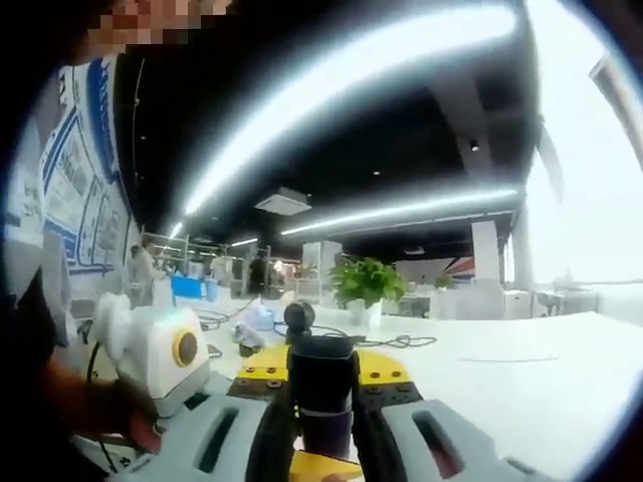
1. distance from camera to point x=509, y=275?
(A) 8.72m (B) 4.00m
B
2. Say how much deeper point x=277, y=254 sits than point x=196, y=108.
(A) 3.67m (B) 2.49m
A
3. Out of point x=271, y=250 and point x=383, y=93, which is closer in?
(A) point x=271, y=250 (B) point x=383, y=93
B
